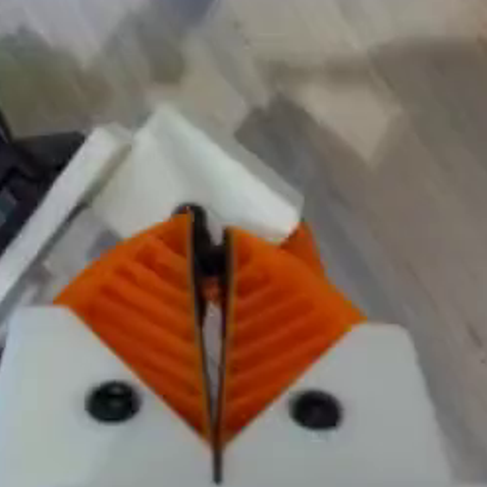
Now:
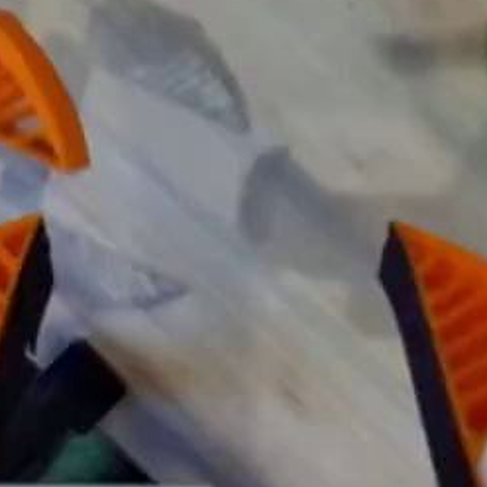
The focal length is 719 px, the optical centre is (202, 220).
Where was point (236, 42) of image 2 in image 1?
[394, 186]
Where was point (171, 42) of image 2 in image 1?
[326, 163]
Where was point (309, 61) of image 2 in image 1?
[462, 229]
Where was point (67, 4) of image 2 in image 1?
[225, 88]
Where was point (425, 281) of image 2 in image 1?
on the gripper
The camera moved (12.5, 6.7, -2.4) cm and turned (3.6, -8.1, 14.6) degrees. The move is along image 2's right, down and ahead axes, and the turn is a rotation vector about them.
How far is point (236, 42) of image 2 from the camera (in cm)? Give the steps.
Match in image 1: (394, 186)
Lens distortion: small
Corrected for the turn = (394, 186) rotated by (-3.6, 8.1, -14.6) degrees = (496, 168)
Disparity in x = 496 - 236 = 260 px
Pixels from centre = 496 - 202 = 294 px
Depth = (focal length × move right - pixels from centre × move ahead) / disparity = (719 × 12.5 - 294 × (-2.4)) / 260 = (8987.5 - (-705.6)) / 260 = 9693.1 / 260 = 37.3 cm
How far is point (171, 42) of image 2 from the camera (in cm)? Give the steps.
Match in image 1: (326, 163)
Lens distortion: small
Corrected for the turn = (326, 163) rotated by (-3.6, 8.1, -14.6) degrees = (419, 163)
Disparity in x = 419 - 171 = 248 px
Pixels from centre = 419 - 202 = 217 px
Depth = (focal length × move right - pixels from centre × move ahead) / disparity = (719 × 12.5 - 217 × (-2.4)) / 248 = (8987.5 - (-520.8)) / 248 = 9508.3 / 248 = 38.3 cm
